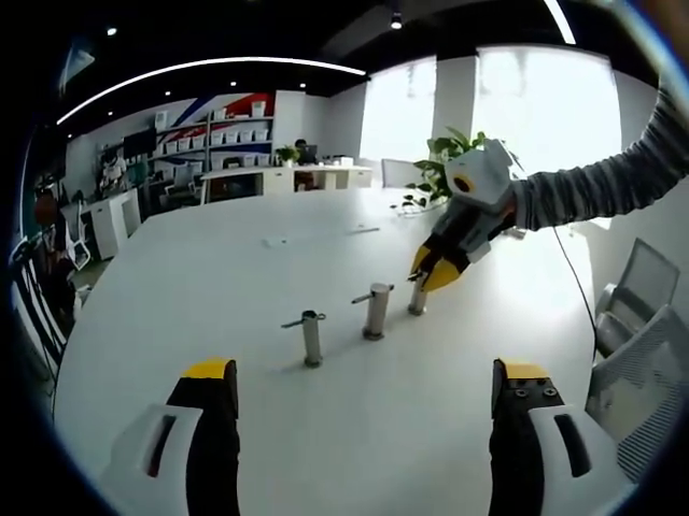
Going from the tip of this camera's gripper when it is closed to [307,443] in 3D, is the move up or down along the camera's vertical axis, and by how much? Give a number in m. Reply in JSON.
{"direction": "down", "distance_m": 0.084}

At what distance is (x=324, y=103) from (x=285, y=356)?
20.063 ft

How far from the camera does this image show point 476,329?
0.894 ft

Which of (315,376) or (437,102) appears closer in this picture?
(315,376)

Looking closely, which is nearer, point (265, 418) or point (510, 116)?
point (265, 418)

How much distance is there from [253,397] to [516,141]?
283.4cm

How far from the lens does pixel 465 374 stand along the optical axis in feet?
0.68

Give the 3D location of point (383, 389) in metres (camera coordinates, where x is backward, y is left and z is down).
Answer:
(-0.192, -0.023, 0.119)

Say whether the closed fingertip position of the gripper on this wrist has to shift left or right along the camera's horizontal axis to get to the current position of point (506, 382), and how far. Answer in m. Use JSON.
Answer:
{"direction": "right", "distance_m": 0.060}

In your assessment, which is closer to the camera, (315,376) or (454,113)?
(315,376)

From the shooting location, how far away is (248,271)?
362 millimetres

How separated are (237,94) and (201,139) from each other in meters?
1.41

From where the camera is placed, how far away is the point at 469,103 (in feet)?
6.57

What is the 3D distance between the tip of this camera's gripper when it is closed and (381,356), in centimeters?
12.4

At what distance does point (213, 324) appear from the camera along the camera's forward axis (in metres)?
0.24

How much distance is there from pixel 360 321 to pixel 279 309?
0.11 metres

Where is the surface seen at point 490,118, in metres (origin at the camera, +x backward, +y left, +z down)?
(-1.946, -1.527, -1.693)

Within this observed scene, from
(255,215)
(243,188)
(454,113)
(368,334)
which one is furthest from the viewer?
(243,188)

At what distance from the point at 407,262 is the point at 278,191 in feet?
8.67

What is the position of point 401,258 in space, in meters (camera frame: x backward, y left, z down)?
(-0.456, -0.084, -0.010)

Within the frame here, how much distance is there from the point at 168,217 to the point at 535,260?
4.185 ft

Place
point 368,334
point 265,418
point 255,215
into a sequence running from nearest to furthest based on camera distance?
point 265,418, point 368,334, point 255,215

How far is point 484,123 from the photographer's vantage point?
2028 mm

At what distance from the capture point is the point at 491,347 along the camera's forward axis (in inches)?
9.52

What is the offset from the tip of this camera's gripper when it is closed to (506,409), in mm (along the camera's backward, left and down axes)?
(56, -52, -4)

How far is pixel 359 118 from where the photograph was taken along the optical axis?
3.99m

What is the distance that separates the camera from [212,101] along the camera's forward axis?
343.0 centimetres
